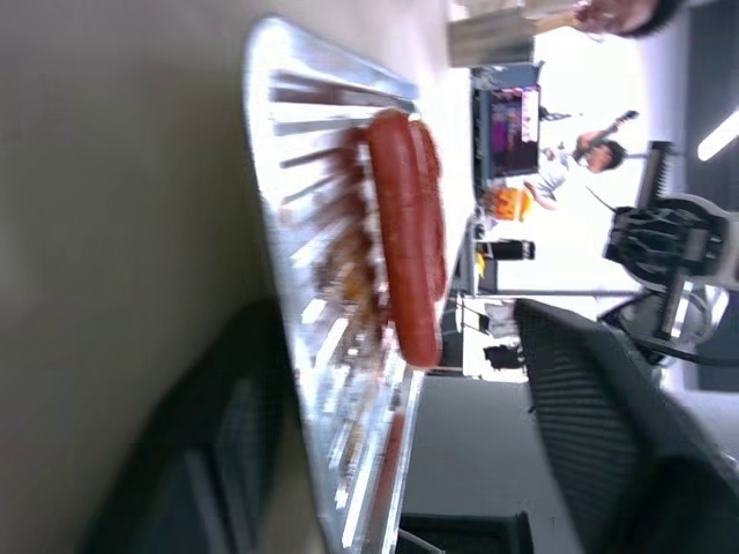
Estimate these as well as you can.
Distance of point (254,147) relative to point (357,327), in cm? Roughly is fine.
7
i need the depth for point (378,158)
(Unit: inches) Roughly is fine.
5
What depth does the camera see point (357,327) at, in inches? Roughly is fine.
5
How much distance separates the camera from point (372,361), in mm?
132
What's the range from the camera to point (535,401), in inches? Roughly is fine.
4
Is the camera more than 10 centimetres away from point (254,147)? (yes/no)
No
